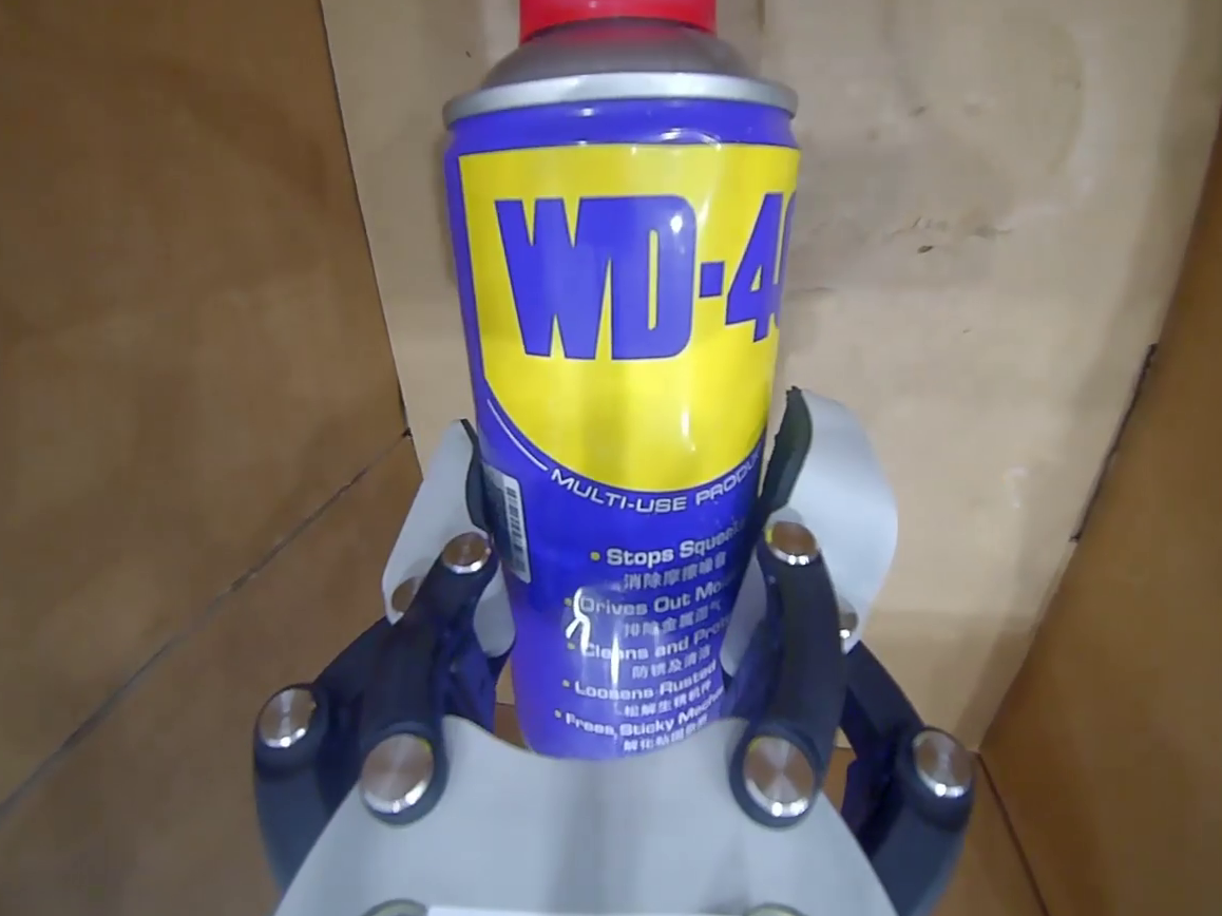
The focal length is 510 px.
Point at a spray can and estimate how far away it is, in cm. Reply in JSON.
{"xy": [621, 169], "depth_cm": 6.3}
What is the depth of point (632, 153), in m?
0.063
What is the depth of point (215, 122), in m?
0.095
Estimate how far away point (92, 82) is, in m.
0.072
